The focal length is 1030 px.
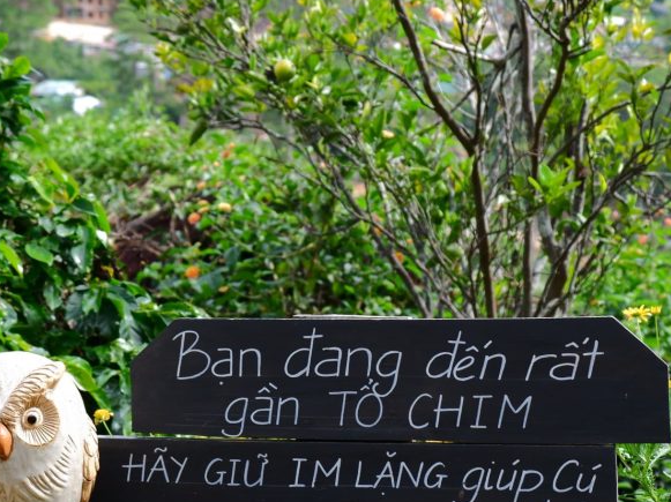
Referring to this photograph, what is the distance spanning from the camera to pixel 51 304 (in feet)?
8.76

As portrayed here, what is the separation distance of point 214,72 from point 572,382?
5.40 feet

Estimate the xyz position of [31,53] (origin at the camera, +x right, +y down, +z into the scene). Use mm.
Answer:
(-3584, -2328, 12206)

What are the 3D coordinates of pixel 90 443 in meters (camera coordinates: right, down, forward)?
(-0.36, 0.28, 1.49)

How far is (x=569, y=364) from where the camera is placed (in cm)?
149

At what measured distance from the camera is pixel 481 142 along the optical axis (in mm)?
2451

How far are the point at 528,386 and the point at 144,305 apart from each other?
1458 millimetres

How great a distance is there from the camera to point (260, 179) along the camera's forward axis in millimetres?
3965

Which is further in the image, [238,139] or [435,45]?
[238,139]

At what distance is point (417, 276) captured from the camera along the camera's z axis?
3.27 m

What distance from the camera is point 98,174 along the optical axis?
487 cm

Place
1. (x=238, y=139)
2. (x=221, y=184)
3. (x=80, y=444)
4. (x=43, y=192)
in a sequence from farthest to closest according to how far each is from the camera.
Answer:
(x=238, y=139) → (x=221, y=184) → (x=43, y=192) → (x=80, y=444)

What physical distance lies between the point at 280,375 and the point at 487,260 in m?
1.01

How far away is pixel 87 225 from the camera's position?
278 cm

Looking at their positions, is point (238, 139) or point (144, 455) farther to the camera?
point (238, 139)

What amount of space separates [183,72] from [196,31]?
0.46 m

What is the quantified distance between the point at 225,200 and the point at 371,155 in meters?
1.23

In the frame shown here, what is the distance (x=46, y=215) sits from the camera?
9.30 ft

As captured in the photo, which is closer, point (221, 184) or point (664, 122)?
point (664, 122)

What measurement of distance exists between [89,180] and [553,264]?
2757 mm

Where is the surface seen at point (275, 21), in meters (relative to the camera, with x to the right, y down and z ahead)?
(-0.16, -0.60, 2.70)

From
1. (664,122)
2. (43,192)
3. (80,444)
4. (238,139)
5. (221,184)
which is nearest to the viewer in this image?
(80,444)

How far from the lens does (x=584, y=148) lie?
8.99ft
